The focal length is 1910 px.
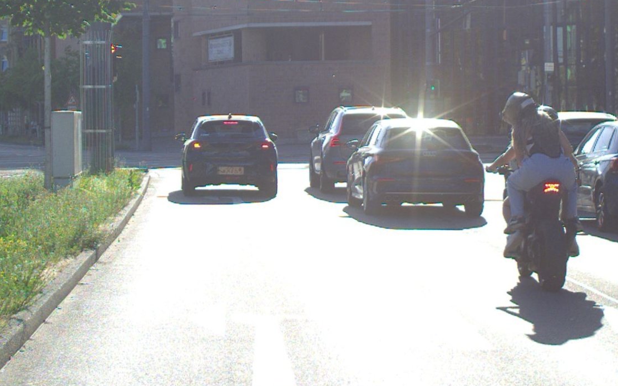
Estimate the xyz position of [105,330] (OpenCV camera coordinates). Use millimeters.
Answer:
(-1399, 941, 13144)

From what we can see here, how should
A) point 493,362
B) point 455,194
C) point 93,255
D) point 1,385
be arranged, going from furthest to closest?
point 455,194 → point 93,255 → point 493,362 → point 1,385

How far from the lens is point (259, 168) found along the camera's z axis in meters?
34.0

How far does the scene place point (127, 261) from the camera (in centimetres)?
1912

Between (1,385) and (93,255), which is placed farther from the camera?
(93,255)

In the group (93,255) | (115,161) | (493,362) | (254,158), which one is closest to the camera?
(493,362)

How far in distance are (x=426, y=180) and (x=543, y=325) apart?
44.7 feet

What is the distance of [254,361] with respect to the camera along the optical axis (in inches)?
455

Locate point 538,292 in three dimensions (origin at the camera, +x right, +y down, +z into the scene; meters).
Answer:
(1.96, 0.84, 16.36)

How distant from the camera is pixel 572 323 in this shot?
46.0 feet

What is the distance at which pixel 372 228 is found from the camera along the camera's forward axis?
24.7 metres

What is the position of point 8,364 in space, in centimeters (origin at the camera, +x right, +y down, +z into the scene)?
(-171, 97, 1085)

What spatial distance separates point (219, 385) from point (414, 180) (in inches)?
660

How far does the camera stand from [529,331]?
13516 mm

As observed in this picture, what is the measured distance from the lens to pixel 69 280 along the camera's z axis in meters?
15.8

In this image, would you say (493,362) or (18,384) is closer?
(18,384)

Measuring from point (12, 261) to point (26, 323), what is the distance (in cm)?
456

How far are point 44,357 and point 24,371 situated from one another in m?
0.78

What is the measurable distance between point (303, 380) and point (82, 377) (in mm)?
1268

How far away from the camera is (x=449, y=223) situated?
2603cm

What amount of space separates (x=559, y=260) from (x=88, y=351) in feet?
17.0

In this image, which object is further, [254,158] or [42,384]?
[254,158]

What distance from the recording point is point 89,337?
12580mm
